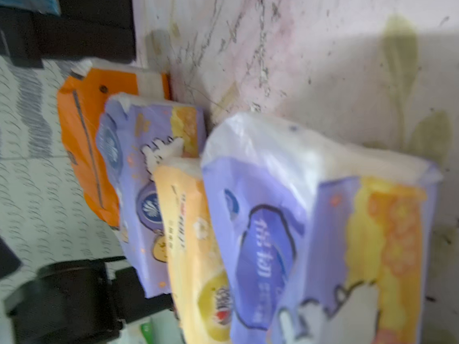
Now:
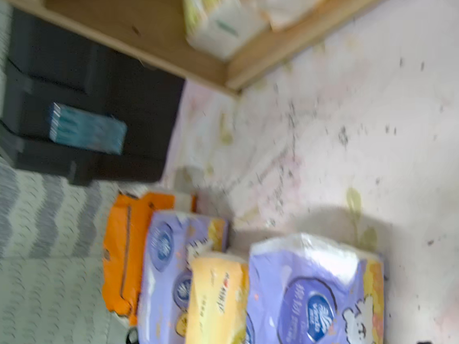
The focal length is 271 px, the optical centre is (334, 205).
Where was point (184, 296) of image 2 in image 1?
[155, 217]
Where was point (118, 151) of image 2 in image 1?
[55, 10]
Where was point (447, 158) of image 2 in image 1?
out of view
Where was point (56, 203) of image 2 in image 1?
[36, 94]
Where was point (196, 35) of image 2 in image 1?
out of view
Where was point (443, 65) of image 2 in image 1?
out of view
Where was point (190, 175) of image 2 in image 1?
[158, 44]
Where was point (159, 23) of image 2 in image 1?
out of view
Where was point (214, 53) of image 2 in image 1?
out of view
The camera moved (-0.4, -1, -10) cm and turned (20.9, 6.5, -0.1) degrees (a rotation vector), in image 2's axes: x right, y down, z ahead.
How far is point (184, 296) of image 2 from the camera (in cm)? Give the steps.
Match in image 1: (155, 217)
Lens distortion: small, but non-square pixels can throw off triangulation
Depth ≈ 26.7 cm
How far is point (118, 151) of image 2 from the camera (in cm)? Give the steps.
Match in image 1: (55, 10)
Lens distortion: small, but non-square pixels can throw off triangulation
Depth ≈ 39.6 cm
